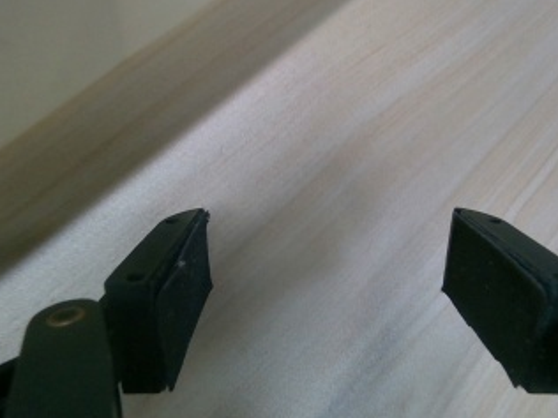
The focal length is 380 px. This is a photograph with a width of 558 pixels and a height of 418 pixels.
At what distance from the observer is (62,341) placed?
0.196ft

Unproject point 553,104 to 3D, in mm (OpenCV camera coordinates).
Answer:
(117, -44, 158)

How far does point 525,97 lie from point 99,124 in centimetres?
16.0

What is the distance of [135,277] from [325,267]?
68 mm

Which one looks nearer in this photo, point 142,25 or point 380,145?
point 142,25

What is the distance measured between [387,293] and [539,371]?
0.205 ft

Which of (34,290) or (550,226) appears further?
(550,226)

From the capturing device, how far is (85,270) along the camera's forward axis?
0.103m

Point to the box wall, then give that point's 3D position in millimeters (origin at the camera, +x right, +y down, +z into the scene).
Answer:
(2, 69), at (-71, -36, 99)

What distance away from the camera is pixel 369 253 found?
128mm

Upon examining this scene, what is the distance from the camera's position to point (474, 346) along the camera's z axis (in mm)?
137

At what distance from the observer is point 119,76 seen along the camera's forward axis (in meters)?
0.109

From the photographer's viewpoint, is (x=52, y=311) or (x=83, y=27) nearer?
(x=52, y=311)

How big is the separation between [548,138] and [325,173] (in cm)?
10.4

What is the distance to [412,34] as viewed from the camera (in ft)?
0.459

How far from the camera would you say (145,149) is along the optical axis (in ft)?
0.359

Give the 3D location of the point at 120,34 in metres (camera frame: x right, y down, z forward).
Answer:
(-0.044, -0.049, 0.109)

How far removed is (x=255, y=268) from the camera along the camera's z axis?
4.57 inches
